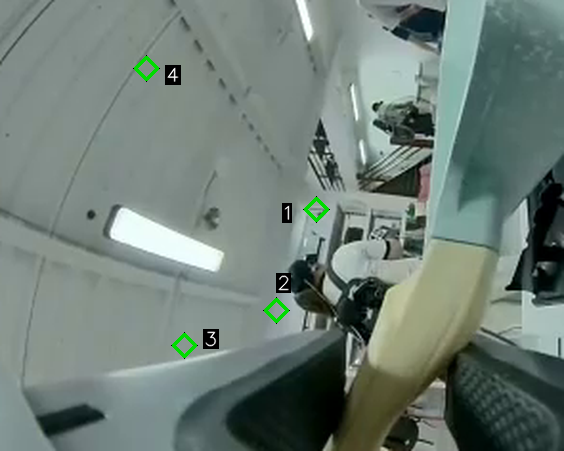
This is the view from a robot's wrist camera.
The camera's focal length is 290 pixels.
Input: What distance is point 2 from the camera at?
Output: ~4.30 m.
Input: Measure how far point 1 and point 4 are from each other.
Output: ~2.82 m.
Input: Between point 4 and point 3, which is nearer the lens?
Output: Point 4.
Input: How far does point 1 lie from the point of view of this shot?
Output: ~4.26 m.
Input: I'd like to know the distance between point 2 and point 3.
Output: ~1.61 m.
